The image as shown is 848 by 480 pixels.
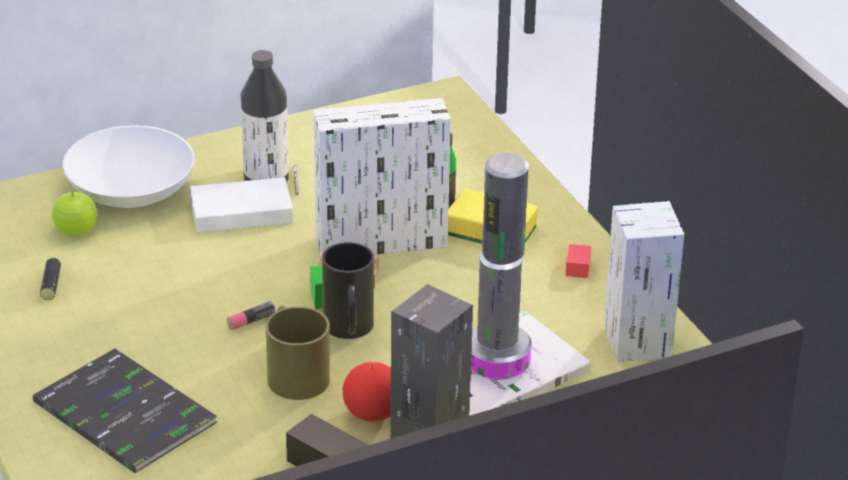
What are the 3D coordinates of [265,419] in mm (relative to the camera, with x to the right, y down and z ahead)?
(-198, 224, 2744)

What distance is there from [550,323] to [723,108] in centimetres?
51.4

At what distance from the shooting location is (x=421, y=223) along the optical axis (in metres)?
3.023

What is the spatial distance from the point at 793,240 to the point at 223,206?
2.662 feet

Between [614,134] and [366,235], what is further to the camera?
[614,134]

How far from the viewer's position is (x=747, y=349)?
265.8cm

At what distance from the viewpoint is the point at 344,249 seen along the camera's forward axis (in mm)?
2877

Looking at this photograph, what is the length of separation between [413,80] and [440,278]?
0.645 m

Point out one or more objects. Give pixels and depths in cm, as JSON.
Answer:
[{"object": "book", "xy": [125, 410], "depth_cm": 273.8}, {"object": "box", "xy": [430, 361], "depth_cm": 258.8}]

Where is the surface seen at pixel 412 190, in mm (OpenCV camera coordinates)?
(-16, -67, 2989)

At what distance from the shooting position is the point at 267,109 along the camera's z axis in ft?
10.134

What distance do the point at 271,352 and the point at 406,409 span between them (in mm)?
205

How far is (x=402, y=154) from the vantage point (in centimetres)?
295.2

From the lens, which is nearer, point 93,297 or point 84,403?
point 84,403

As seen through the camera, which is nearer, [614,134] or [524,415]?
[524,415]

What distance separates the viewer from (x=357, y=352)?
112.52 inches

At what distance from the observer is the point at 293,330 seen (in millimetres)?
2810

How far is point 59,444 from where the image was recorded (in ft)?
8.856
